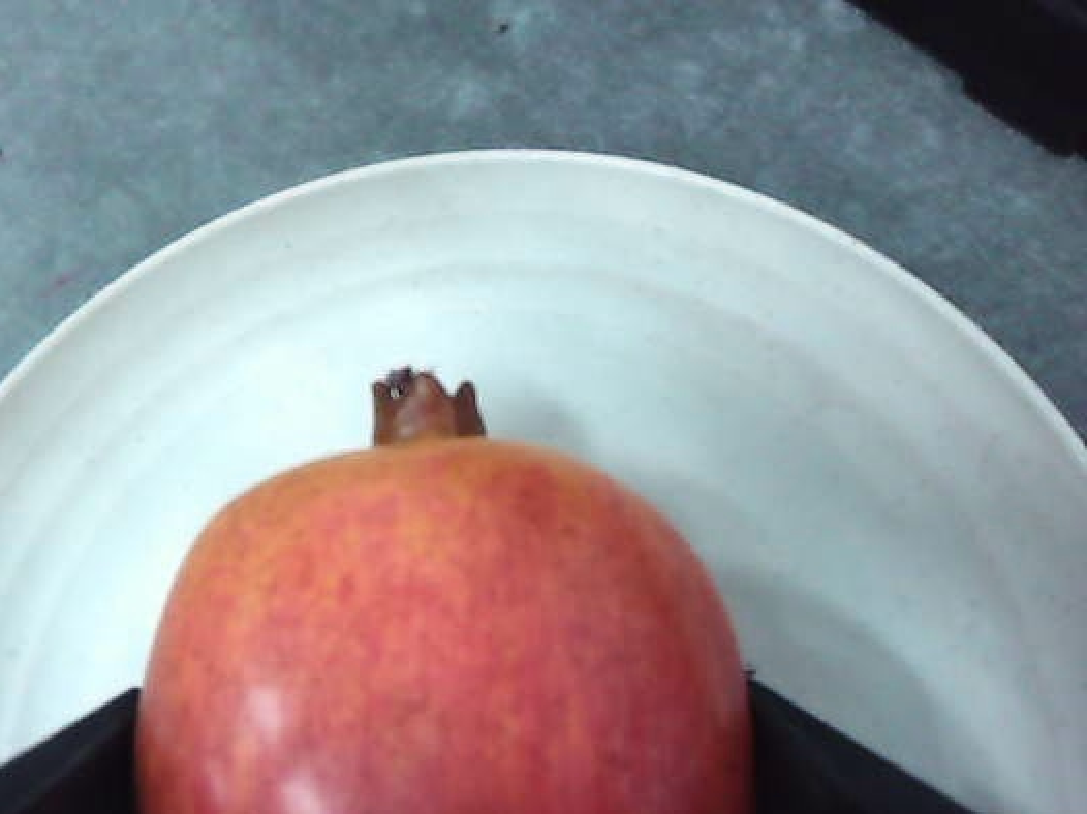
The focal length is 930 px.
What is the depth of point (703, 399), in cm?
17.0
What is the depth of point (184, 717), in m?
0.094
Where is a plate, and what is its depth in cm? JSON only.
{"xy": [873, 484], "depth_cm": 15.9}
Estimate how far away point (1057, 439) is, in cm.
13.8
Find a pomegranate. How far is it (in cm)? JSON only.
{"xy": [447, 734], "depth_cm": 8.5}
